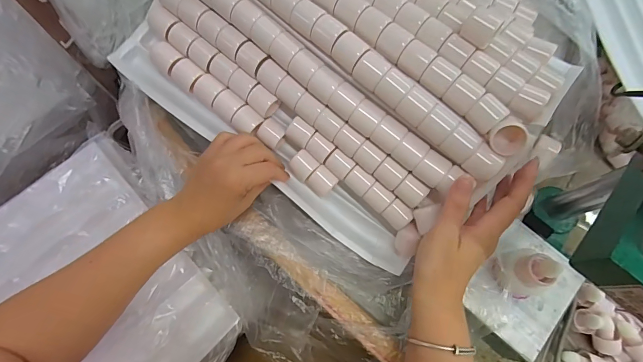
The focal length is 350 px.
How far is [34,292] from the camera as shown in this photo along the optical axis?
0.305 m

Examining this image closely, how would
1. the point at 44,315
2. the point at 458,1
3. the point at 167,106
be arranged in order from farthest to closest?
the point at 167,106
the point at 458,1
the point at 44,315

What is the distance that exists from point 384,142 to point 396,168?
3.0 centimetres

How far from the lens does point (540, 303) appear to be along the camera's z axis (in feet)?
1.210

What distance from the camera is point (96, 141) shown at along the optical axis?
46.7 centimetres

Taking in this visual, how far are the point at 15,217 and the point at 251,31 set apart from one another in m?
0.374

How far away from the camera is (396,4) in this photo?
34.4 cm

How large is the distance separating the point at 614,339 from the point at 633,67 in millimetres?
298

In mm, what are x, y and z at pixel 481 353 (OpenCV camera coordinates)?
(182, 195, 393)

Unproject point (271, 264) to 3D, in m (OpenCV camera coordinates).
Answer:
(-0.056, 0.092, 0.383)

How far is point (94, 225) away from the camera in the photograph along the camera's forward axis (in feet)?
1.421

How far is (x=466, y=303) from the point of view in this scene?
37.0 centimetres

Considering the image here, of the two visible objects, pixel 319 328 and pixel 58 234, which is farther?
pixel 58 234

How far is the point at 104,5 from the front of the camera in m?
0.356

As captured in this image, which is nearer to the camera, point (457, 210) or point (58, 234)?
point (457, 210)

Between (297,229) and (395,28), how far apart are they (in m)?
0.240

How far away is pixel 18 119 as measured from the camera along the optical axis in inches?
20.46

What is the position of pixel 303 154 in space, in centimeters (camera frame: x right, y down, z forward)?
(-2.1, -3.1, 39.5)

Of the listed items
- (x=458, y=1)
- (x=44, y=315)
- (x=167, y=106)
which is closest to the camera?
(x=44, y=315)

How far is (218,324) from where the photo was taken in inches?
15.99

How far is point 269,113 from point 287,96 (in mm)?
40

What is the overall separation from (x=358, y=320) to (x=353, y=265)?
0.064 metres

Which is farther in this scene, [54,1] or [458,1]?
[458,1]
